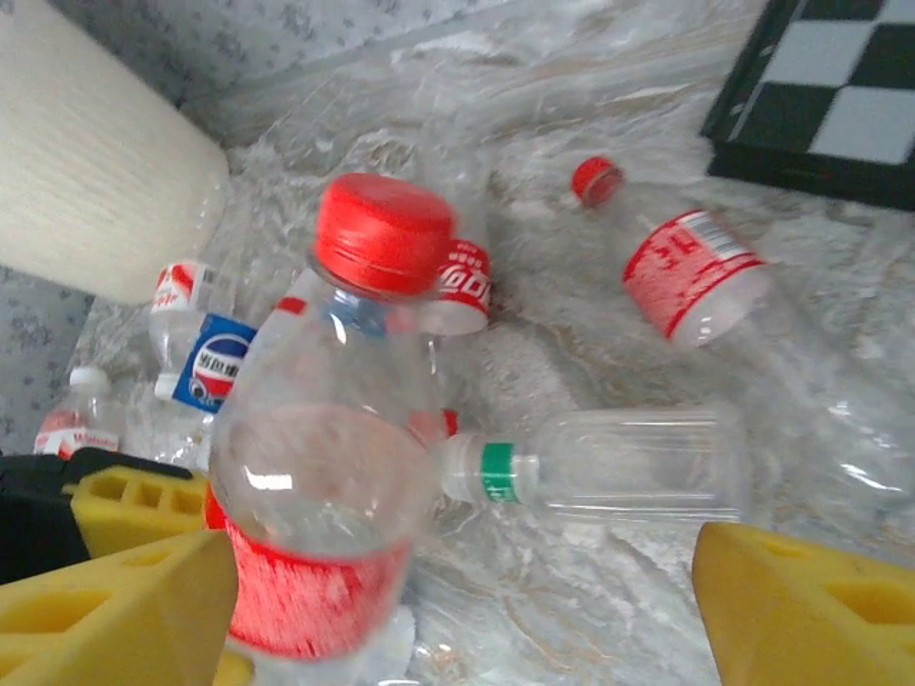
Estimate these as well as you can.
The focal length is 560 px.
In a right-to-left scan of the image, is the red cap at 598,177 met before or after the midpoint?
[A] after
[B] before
B

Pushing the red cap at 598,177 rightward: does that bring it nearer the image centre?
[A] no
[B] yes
A

